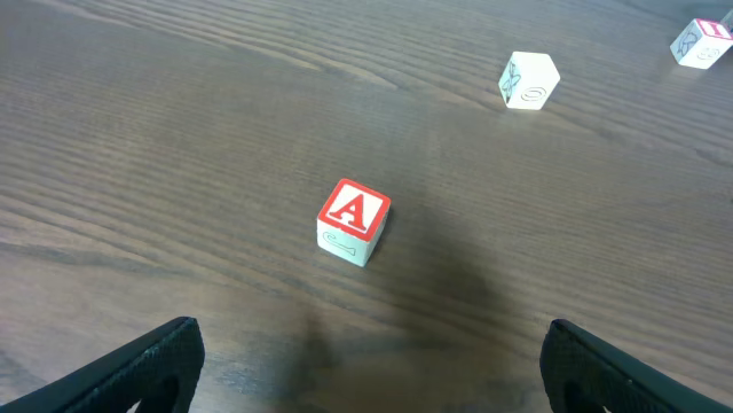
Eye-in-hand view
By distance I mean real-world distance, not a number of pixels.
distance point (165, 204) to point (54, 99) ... 4.8 inches
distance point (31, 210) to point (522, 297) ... 10.9 inches
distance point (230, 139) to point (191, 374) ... 7.2 inches
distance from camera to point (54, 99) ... 9.7 inches
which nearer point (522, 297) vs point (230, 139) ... Point (522, 297)
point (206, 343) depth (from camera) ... 7.0 inches
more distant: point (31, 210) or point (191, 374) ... Point (31, 210)
